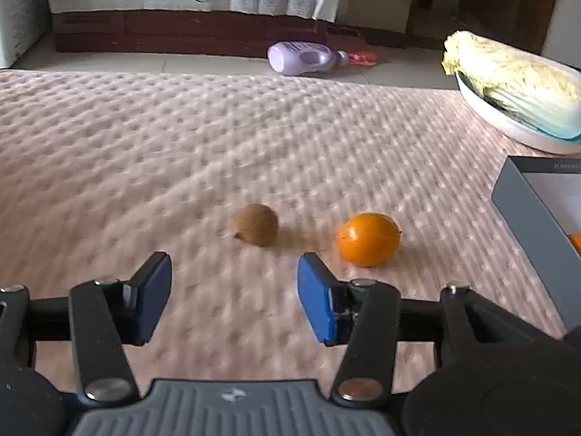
<question>Suppose the orange fruit at [368, 240] is to be moved into the small brown fruit at [257, 224]'s column of the photo. Is the needed shift toward the right?</question>
<answer>no</answer>
<question>Nudge the orange fruit at [368, 240] a little rightward in the picture: are the small brown fruit at [257, 224] and the orange fruit at [368, 240] then further apart or closer together?</question>
<answer>further apart</answer>
